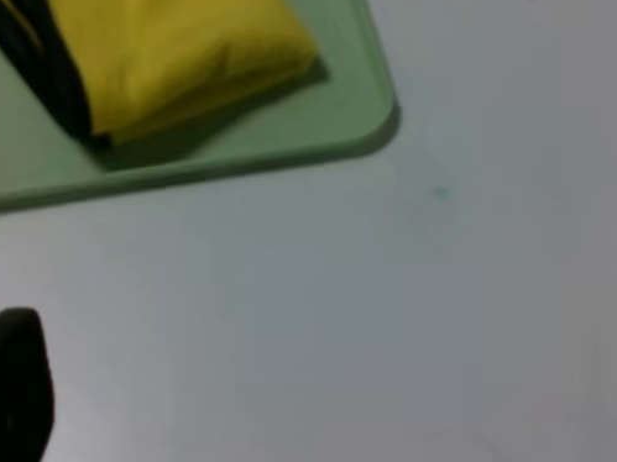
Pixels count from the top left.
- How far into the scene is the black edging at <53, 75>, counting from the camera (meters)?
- 0.392 meters
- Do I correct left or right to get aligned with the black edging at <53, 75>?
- left
